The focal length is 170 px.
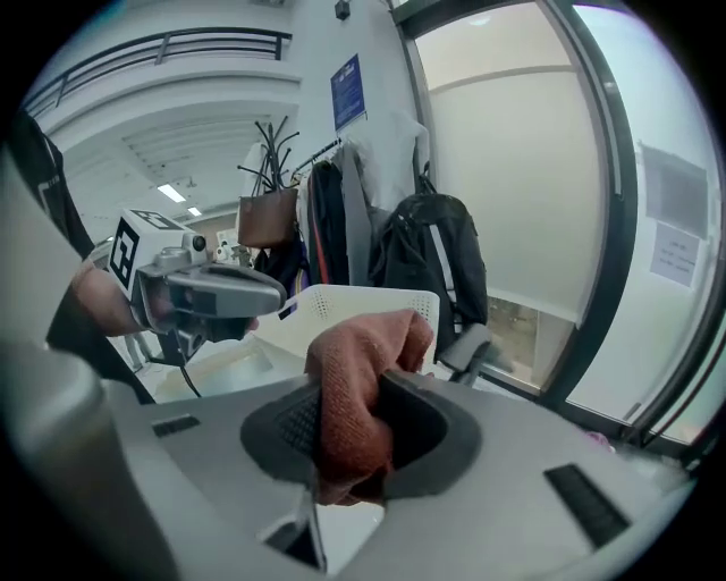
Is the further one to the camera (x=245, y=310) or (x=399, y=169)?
(x=399, y=169)

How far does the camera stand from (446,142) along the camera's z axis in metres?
0.75

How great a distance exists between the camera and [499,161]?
1.942 ft

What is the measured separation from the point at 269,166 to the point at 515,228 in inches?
53.44

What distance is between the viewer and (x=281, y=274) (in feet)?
2.77

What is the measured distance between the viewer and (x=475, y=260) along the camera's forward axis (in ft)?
1.50

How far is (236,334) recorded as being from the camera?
166mm

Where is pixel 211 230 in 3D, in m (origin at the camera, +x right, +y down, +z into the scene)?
(-4.392, -1.664, 3.923)

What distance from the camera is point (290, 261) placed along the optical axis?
2.759ft

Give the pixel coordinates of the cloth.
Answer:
(357,380)

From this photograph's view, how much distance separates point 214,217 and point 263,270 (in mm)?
5272

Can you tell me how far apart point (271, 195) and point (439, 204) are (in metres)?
0.77

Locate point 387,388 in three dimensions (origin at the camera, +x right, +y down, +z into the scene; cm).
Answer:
(1.6, 6.1, 9.5)

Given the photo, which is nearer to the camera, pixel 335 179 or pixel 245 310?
pixel 245 310

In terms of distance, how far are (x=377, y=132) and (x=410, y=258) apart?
56.7cm

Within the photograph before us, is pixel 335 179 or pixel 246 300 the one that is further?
pixel 335 179

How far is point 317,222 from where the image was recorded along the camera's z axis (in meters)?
0.69

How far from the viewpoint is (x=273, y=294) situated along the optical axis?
138 mm
